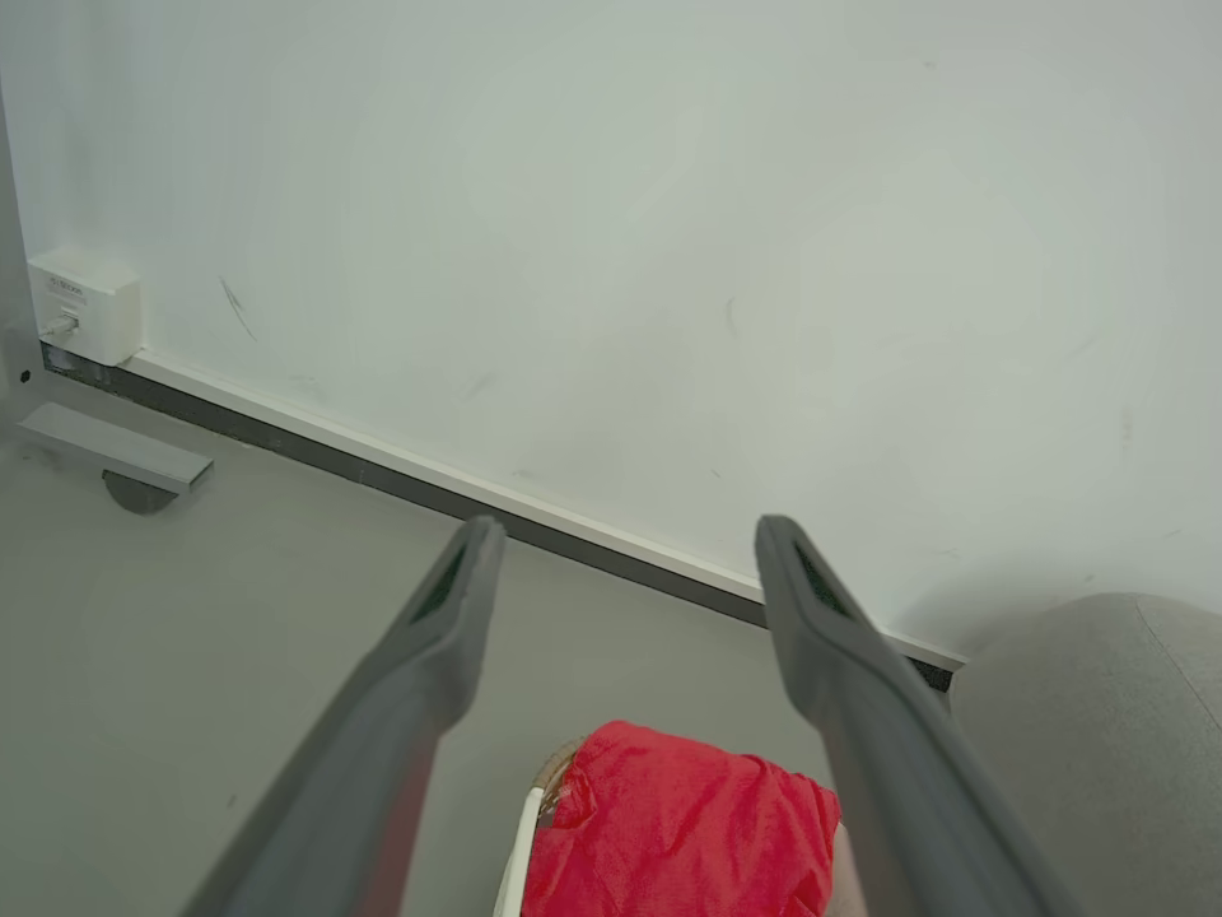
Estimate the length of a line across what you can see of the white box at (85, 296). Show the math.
Real span ≈ 10.8 cm
Edges: (81, 252), (92, 359)
Apparent span = sqrt((92 - 81)^2 + (359 - 252)^2) = 108 px
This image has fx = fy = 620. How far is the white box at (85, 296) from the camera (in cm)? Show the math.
Distance from the camera = focal length * real span / apparent span = 620 * 10.8 / 108 = 62.0 cm
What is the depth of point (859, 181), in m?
0.519
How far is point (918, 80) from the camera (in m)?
0.473
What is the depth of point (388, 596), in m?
0.658
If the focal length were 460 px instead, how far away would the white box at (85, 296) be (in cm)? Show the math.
Distance from the camera = focal length * real span / apparent span = 460 * 10.8 / 108 = 46.0 cm
